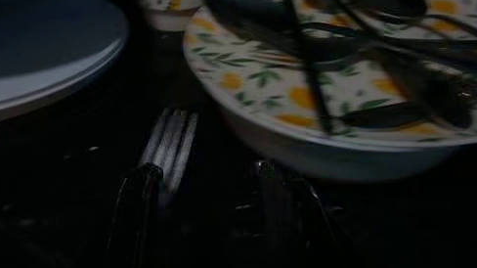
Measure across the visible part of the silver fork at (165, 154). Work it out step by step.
Actual span: about 2.6 cm
Edges: (145, 147), (187, 162)
Apparent span = sqrt((187 - 145)^2 + (162 - 147)^2) = 45 px
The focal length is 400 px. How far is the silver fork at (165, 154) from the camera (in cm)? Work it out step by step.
Distance = focal length * actual span / apparent span = 400 * 2.6 / 45 = 23.1 cm
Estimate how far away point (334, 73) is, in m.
0.211
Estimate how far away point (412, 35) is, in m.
0.235
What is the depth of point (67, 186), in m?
0.216
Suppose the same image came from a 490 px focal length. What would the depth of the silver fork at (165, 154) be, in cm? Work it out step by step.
Distance = focal length * actual span / apparent span = 490 * 2.6 / 45 = 28.3 cm
